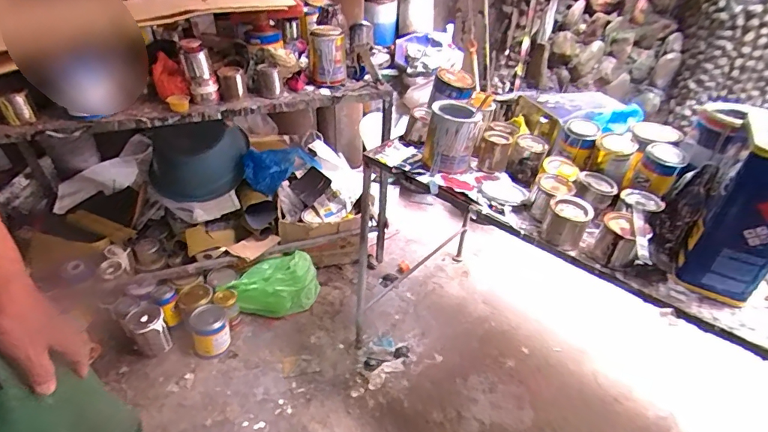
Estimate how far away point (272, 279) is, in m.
1.391
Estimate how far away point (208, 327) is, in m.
1.268
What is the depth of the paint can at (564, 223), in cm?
77.5
